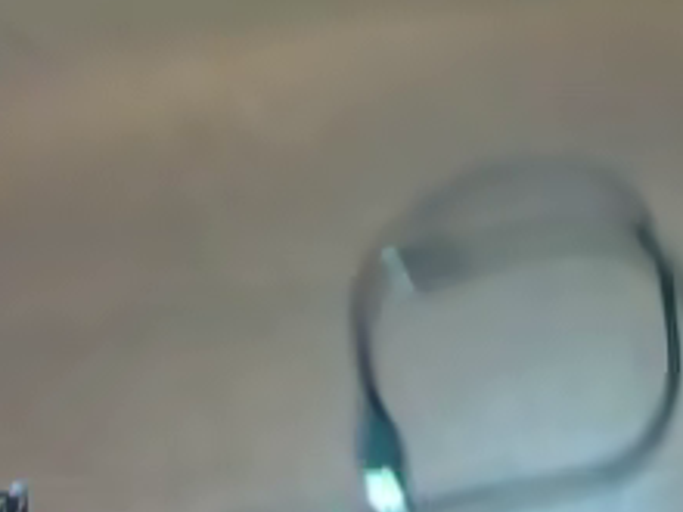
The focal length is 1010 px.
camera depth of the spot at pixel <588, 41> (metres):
0.492
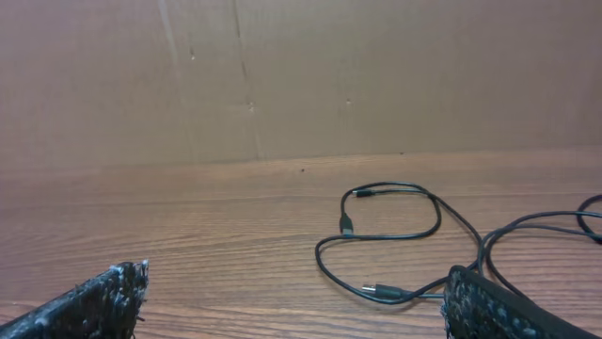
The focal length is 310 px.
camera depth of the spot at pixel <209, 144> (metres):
0.660
